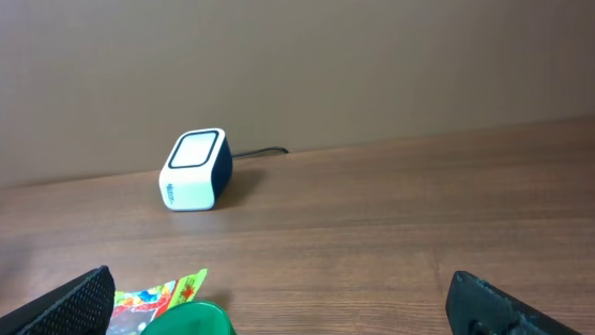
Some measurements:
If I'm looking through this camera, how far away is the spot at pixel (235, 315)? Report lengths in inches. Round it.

It's about 13 inches away.

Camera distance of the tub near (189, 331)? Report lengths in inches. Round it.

Estimated at 9 inches.

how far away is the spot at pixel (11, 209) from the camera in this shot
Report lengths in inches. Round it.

Depth: 26 inches.

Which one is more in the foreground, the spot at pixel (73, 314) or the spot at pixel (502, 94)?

The spot at pixel (73, 314) is nearer the lens.

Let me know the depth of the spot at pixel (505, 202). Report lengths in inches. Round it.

Its depth is about 16 inches.

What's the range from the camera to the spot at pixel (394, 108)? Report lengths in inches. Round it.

About 23 inches from the camera.

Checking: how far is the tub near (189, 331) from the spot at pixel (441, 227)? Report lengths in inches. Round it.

11 inches or so.

